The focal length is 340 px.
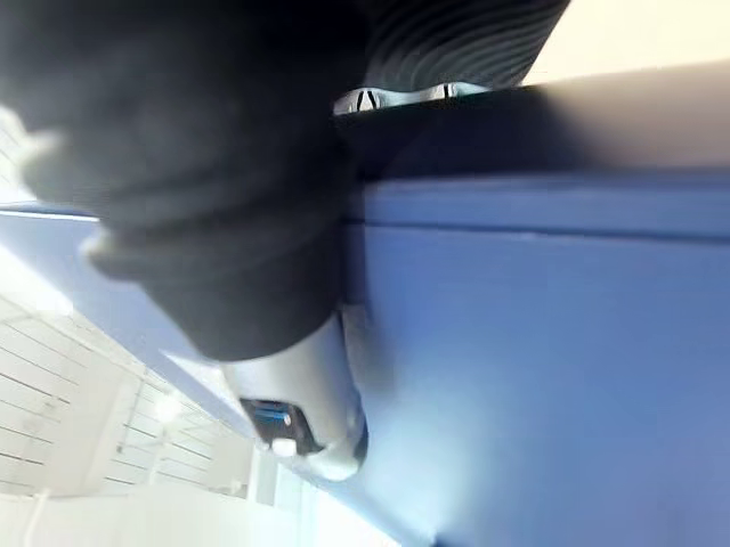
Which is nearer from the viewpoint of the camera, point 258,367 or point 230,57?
point 230,57

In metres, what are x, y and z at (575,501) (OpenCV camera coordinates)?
(0.061, 0.060, 0.096)

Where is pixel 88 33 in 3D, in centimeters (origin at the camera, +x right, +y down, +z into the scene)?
(-3.2, -3.0, 4.0)

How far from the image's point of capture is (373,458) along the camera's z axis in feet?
0.481

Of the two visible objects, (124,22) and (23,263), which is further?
(23,263)

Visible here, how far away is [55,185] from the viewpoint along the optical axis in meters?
0.053

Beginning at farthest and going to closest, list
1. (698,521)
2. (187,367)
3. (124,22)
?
(187,367) > (698,521) > (124,22)

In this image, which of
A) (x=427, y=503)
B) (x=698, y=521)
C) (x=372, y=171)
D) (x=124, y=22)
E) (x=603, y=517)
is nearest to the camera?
(x=124, y=22)

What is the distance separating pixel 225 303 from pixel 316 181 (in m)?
0.028

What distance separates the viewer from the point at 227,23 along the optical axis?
0.140 ft

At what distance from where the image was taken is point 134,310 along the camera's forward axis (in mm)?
150

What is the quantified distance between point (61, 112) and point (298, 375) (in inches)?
2.30

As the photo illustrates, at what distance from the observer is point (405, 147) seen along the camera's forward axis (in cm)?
6.3

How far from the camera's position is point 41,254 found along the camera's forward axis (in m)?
0.140

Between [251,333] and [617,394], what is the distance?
2.62 inches

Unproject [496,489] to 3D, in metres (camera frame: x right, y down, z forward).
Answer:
(0.047, 0.068, 0.116)

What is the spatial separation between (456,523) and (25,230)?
21.9 centimetres

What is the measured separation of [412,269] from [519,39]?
0.142 m

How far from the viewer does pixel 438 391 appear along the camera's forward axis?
0.083m

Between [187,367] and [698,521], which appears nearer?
[698,521]

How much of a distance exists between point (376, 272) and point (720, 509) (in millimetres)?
89

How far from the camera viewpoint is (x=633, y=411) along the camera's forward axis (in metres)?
0.060

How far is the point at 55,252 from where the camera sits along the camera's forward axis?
0.431 feet
